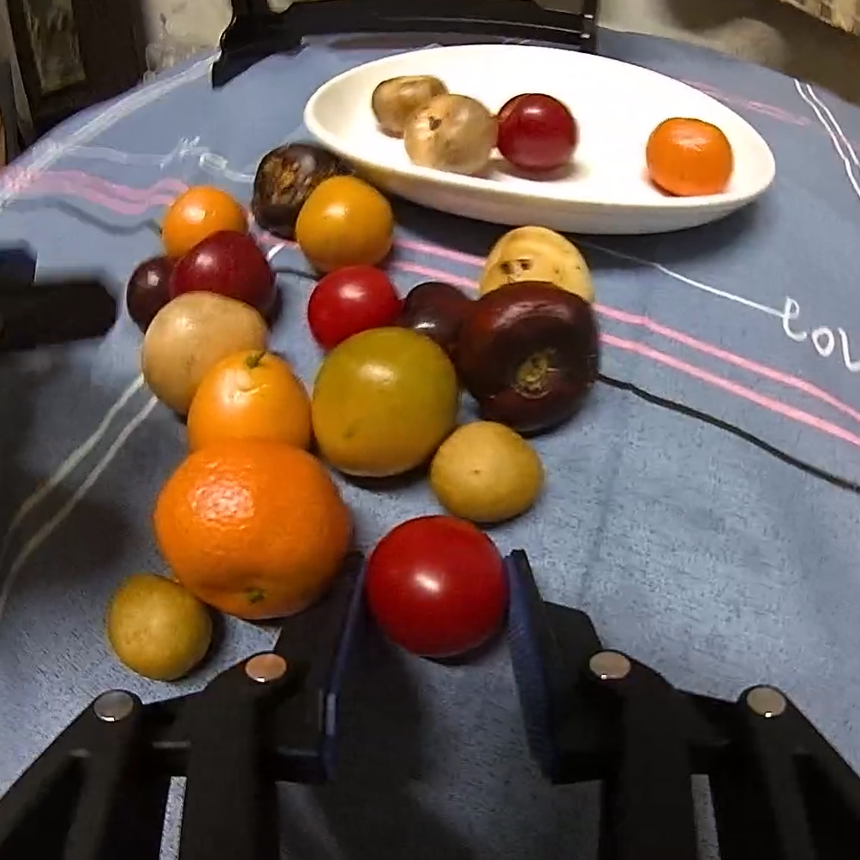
### Estimate the camera's range to the red tomato located at 435,576.
10.1 cm

### Teleop here, how wide is the red tomato located at 435,576 so I can set the jaws?
3.0 cm

### Which is at less depth: the dark red apple located at 540,135 or the mandarin located at 249,518?
the mandarin

### Please determine how far apart the mandarin located at 249,518 and the red tomato located at 435,576 are.
3.9 cm

